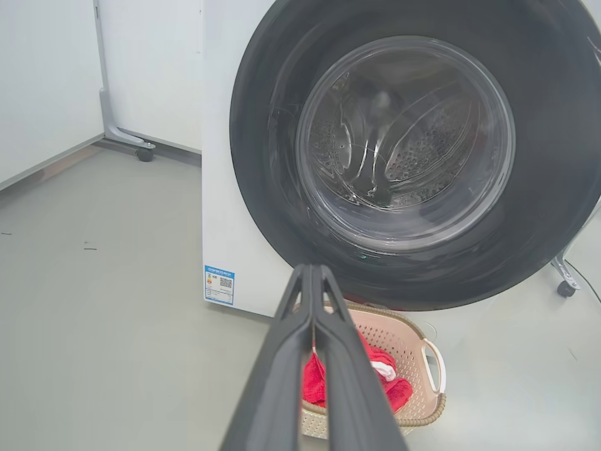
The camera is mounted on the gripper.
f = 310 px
Question: Which is the far one, pixel (40, 334) or pixel (144, 150)?
Answer: pixel (144, 150)

Question: Which is the far one, pixel (226, 190) or pixel (163, 20)?
Answer: pixel (163, 20)

Question: Which is the far one, pixel (555, 183) or pixel (558, 422)?
Answer: pixel (558, 422)

Question: i need the depth for pixel (345, 97)
Answer: 14.4 inches

Question: Pixel (345, 97) to pixel (40, 334), how far?
Answer: 24.5 inches

Question: If you measured straight from pixel (163, 20) to pixel (558, 422) with a ruler, what would you get?
Answer: 50.8 inches

